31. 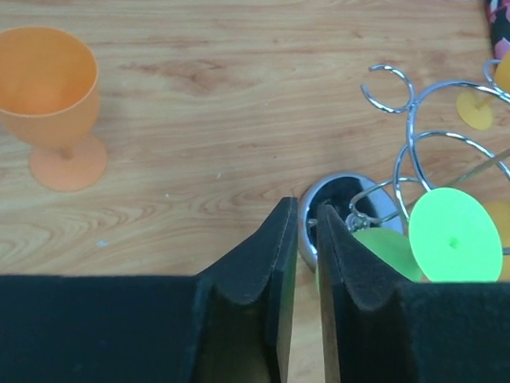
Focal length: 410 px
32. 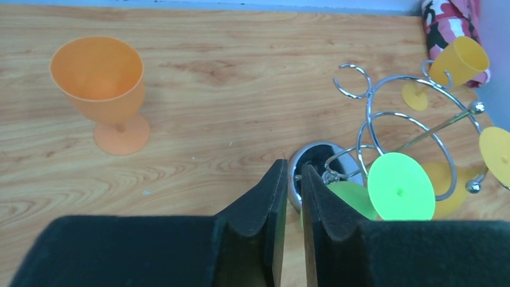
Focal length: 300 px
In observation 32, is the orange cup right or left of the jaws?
left

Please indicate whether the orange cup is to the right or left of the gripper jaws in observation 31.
left

